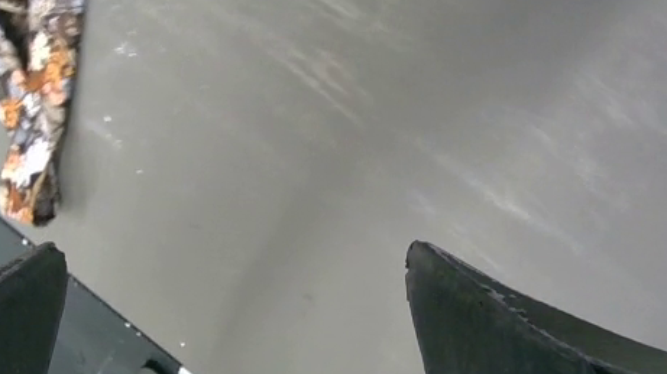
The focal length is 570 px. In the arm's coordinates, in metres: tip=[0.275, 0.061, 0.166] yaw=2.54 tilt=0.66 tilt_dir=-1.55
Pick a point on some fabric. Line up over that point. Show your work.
Fabric: at (0, 31)
Where the gripper would land: (368, 124)
Offset right in the image ≈ -0.225 m
Offset up in the image ≈ 0.037 m
Image right, in the arm's axes = (cos(yaw), sin(yaw)) = (cos(2.54), sin(2.54)) = (-0.824, 0.566)
Image up, in the arm's axes = (-sin(yaw), cos(yaw)) = (-0.566, -0.824)
Move = offset right × image right + offset up × image up = -0.225 × (-0.824, 0.566) + 0.037 × (-0.566, -0.824) = (0.164, -0.158) m
Goal = tip + move = (0.275, 0.061) + (0.164, -0.158) = (0.439, -0.097) m
Distance to move = √(0.164² + (-0.158)²) = 0.228 m
Lined up before moving (within 0.02 m)? 0.228 ≥ 0.02, so no
